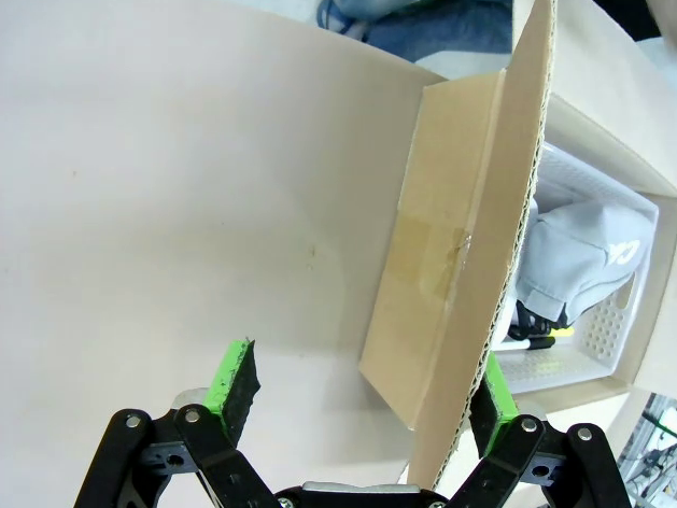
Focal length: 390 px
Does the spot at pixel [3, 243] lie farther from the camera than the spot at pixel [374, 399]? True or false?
False.

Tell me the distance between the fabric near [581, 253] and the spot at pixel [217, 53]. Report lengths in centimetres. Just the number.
33.9

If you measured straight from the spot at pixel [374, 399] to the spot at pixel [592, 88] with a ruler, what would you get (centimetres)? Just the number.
33.7

